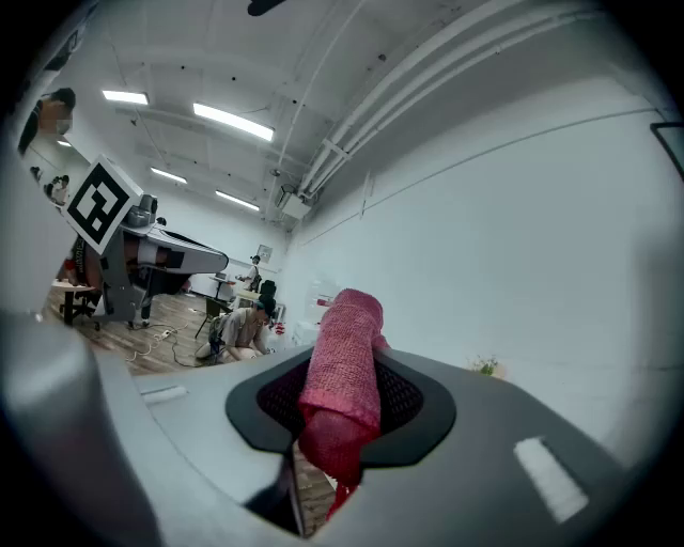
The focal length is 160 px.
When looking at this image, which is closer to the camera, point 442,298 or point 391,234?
point 442,298

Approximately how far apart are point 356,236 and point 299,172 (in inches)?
88.15

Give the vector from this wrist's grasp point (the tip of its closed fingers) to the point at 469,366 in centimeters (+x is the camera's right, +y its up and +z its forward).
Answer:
(53.1, -37.0, 39.9)

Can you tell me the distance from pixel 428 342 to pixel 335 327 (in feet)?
2.715

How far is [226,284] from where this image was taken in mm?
3937

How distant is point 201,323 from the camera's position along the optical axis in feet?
7.410

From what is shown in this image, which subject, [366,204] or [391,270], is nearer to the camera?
[391,270]

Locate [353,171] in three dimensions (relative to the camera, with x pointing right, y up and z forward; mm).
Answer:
(136, 1478, 2292)

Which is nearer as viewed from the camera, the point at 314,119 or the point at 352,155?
the point at 352,155

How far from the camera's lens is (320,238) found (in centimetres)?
261.4

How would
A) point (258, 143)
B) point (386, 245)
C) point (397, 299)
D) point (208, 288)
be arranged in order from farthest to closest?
point (208, 288)
point (258, 143)
point (386, 245)
point (397, 299)

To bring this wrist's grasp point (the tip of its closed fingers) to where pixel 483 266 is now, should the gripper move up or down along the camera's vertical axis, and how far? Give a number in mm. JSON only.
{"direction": "up", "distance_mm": 51}

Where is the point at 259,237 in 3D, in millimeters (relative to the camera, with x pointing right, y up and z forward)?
(-2734, 914, 4757)

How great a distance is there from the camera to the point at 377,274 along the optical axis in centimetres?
119.7

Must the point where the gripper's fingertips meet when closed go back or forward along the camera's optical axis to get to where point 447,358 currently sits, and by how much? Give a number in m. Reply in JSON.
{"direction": "forward", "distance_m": 0.494}

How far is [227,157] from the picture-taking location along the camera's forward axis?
2.629m

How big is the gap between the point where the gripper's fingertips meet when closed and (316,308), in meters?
1.408

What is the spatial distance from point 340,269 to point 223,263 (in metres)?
1.557

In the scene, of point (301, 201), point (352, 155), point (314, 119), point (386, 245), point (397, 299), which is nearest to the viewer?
point (397, 299)

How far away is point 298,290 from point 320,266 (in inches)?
33.28

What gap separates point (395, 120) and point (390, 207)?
5.013 feet

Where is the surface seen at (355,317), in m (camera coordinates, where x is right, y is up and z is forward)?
(0.007, -0.032, 0.095)

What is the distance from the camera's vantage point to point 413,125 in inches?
52.06

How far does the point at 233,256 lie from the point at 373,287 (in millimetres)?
4751

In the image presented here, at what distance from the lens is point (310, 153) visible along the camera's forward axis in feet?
8.248

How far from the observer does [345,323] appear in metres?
0.091

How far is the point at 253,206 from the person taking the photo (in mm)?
3727
